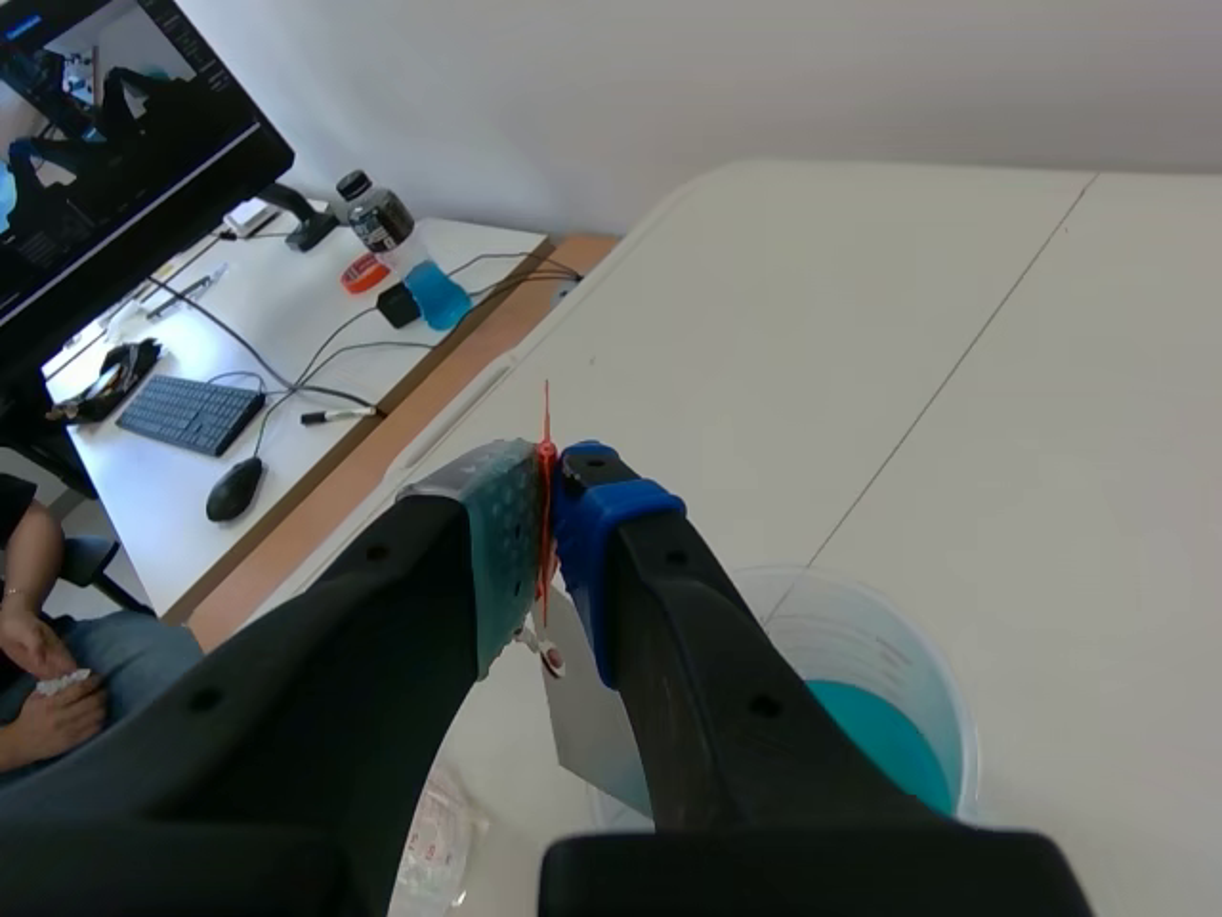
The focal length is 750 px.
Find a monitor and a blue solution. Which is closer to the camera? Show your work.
Monitor: at (134, 142), depth ≈ 112.2 cm
Blue solution: at (443, 300), depth ≈ 99.7 cm
Compare the depths: 99.7 < 112.2
Answer: blue solution
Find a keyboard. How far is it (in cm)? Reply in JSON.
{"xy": [180, 411], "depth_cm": 118.6}
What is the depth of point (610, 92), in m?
0.789
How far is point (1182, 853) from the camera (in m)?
0.208
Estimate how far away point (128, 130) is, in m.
1.115
